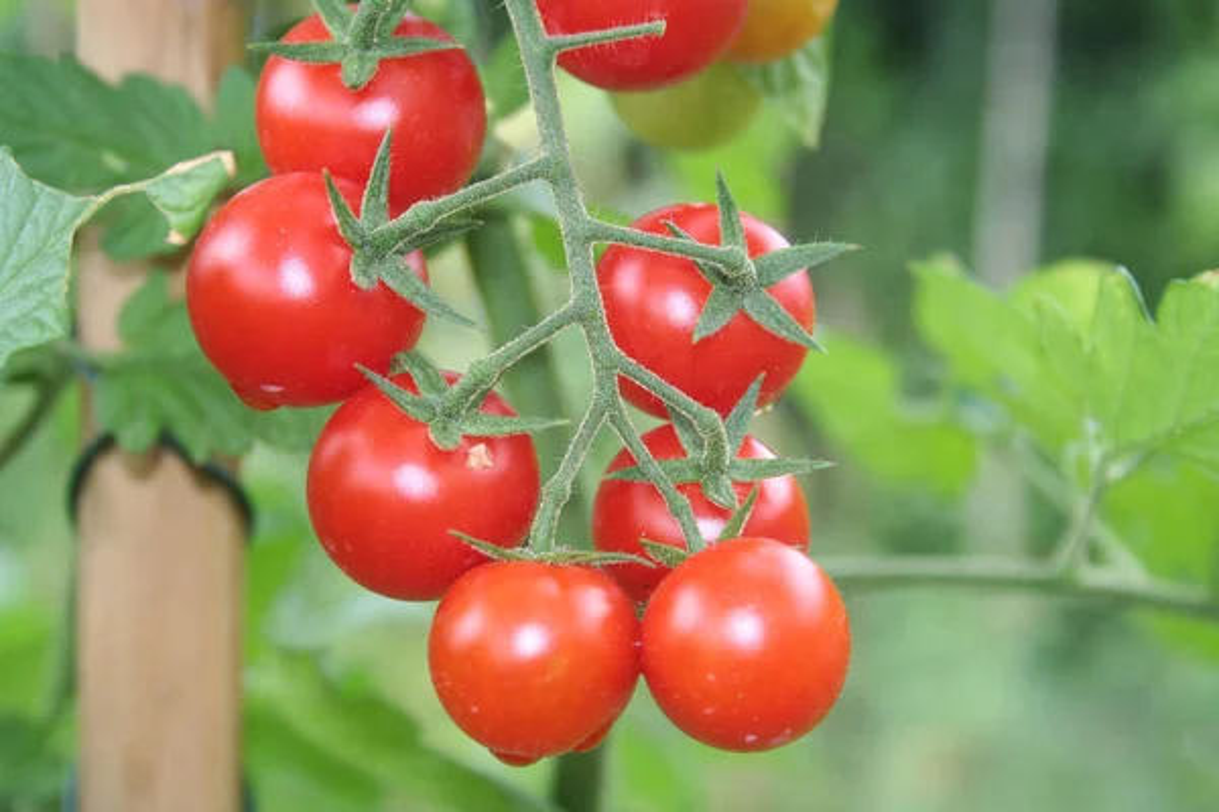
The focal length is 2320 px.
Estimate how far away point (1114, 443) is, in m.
0.389
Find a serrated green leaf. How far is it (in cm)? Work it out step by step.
Location: (797, 88)
Endpoints: (791, 55), (811, 147)
Size in the image = √((811 - 791)² + (147 - 55)²) = 94 px
Real size ≈ 1.6 cm
Depth = focal length × real size / size in the image = 2320 × 1.6 / 94 = 39.5 cm
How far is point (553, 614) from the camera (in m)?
0.269
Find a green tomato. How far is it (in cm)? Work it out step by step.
Location: (691, 110)
Endpoints: (622, 120), (760, 100)
Size in the image = √((760 - 622)² + (120 - 100)²) = 139 px
Real size ≈ 2.3 cm
Depth = focal length × real size / size in the image = 2320 × 2.3 / 139 = 38.4 cm
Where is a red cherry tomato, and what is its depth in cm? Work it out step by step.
Location: (291, 297)
Endpoints: (230, 201), (350, 392)
Size in the image = √((350 - 230)² + (392 - 201)²) = 226 px
Real size ≈ 2.8 cm
Depth = focal length × real size / size in the image = 2320 × 2.8 / 226 = 28.7 cm
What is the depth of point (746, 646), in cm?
26.8
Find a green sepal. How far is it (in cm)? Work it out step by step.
Location: (504, 425)
Endpoints: (460, 425), (565, 425)
Size in the image = 565 - 460 = 105 px
Real size ≈ 1.3 cm
Depth = focal length × real size / size in the image = 2320 × 1.3 / 105 = 28.7 cm
